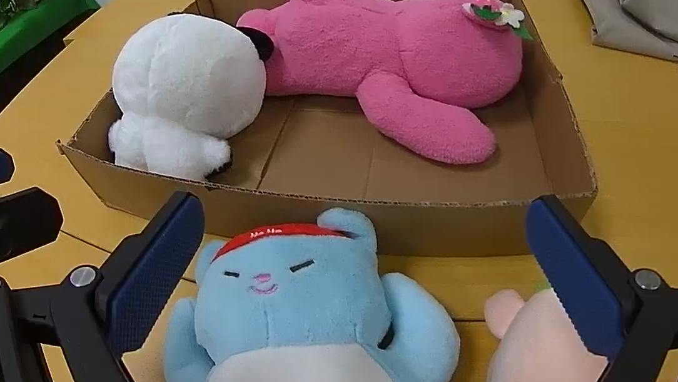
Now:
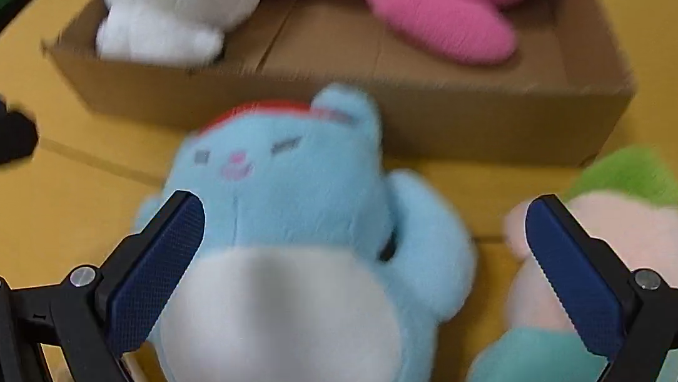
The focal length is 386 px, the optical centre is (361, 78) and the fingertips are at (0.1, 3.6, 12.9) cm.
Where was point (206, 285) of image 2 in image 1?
[247, 377]
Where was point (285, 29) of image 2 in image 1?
[284, 133]
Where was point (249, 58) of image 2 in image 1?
[254, 164]
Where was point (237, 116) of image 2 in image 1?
[259, 238]
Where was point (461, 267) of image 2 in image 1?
[448, 349]
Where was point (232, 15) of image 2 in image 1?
[236, 124]
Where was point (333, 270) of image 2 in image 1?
[346, 360]
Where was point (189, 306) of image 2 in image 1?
out of view
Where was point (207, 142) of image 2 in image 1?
[236, 263]
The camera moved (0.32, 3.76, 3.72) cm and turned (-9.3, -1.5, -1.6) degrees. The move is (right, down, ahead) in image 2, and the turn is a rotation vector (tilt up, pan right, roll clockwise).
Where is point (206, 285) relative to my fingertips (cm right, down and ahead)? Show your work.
In image 1: (247, 377)
Lens distortion: too large to triangulate
Estimated depth ≈ 12.2 cm
Right of the camera ≈ -5.9 cm
Down from the camera ≈ 7.8 cm
From the fingertips = (right, down, depth) - fingertips = (-5.9, 7.8, 12.2) - (0.1, 3.6, 12.9) = (-6.0, 4.2, -0.7) cm
Between the fingers? no
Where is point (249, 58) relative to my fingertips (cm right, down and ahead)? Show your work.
In image 1: (254, 164)
Lens distortion: too large to triangulate
Estimated depth ≈ 33.2 cm
Right of the camera ≈ -9.9 cm
Down from the camera ≈ -1.8 cm
From the fingertips = (right, down, depth) - fingertips = (-9.9, -1.8, 33.2) - (0.1, 3.6, 12.9) = (-10.0, -5.4, 20.3) cm
Between the fingers? no
